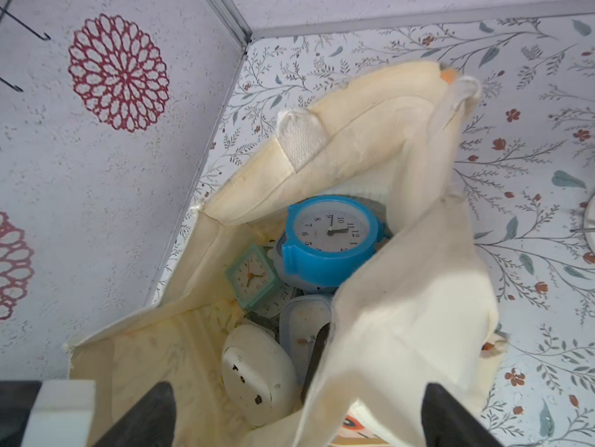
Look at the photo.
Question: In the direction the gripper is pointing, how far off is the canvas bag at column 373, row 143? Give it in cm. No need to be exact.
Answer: Approximately 20 centimetres.

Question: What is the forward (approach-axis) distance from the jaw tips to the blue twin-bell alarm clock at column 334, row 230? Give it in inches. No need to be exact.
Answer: Approximately 9 inches.

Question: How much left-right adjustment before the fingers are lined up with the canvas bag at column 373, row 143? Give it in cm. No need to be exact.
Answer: Right 6 centimetres.

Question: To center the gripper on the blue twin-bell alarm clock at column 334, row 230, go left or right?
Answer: Right.

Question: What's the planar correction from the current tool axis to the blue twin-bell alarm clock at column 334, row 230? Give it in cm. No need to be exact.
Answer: Right 4 centimetres; down 6 centimetres.

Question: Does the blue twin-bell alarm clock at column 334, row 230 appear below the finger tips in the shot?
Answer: No.

